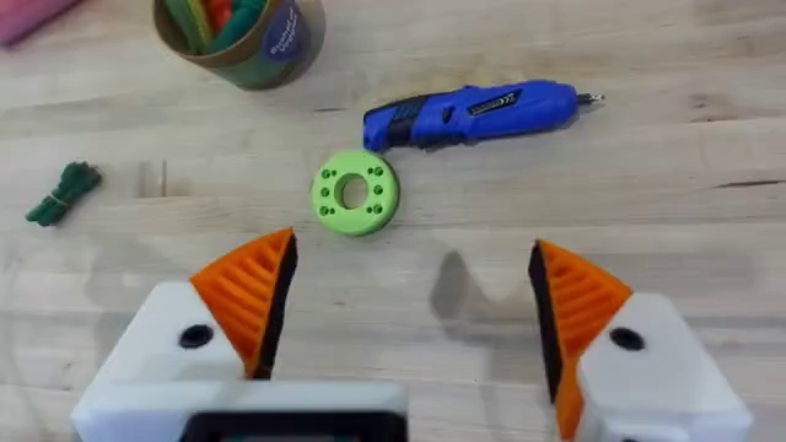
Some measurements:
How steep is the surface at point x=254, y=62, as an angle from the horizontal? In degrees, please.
84
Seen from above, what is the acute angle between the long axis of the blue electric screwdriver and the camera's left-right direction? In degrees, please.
3
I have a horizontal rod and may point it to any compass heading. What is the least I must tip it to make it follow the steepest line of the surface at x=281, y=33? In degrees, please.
85
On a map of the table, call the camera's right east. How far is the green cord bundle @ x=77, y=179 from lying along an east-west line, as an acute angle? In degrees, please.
49
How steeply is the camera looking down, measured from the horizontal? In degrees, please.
73
